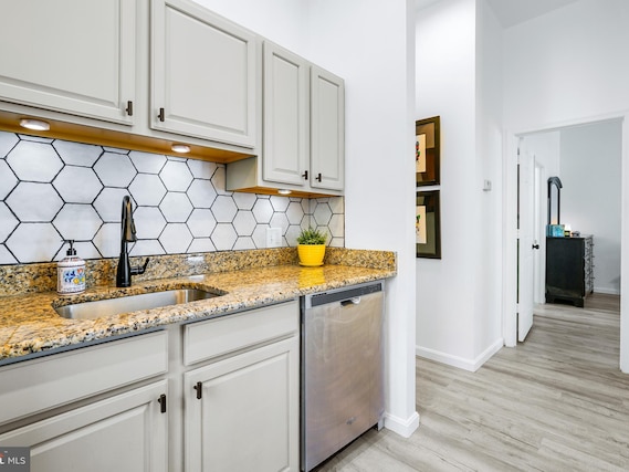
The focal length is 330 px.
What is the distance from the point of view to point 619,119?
2886mm

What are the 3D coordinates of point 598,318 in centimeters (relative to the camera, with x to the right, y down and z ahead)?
(361, 105, 434)

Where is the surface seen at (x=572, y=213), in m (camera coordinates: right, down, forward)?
(4.73, -0.41, 6.27)

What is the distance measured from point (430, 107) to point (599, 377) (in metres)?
2.59

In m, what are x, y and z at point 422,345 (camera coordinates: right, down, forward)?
(1.00, 1.01, 3.12)

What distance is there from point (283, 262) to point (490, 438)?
1.57 m

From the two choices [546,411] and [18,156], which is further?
[546,411]

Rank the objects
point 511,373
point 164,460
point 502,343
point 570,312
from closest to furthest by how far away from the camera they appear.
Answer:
point 164,460 → point 511,373 → point 502,343 → point 570,312

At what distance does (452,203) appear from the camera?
2.93 meters

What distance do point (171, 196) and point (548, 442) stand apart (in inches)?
96.1

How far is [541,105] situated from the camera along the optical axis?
3207 millimetres

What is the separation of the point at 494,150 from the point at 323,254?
220 centimetres

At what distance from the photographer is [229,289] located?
1408 millimetres

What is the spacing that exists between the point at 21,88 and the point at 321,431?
1.75 m

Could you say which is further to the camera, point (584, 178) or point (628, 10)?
point (584, 178)

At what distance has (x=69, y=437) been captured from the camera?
2.82 feet

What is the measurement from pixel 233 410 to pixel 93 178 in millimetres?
1162

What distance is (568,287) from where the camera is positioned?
504 centimetres

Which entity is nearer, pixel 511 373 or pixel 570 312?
pixel 511 373

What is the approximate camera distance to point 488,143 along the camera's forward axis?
3087 mm

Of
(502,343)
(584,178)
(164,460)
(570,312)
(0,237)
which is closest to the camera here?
(164,460)

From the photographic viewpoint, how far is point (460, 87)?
2842mm

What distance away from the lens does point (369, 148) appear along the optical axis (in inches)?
81.7
